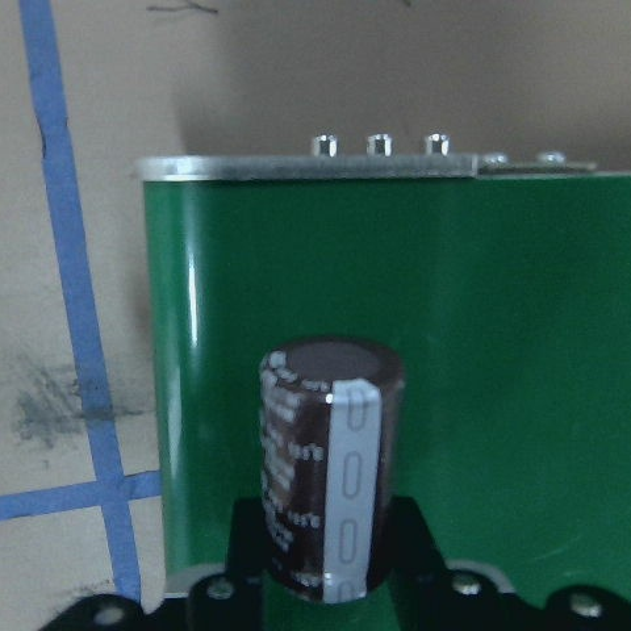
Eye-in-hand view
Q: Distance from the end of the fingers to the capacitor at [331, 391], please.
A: 5.8cm
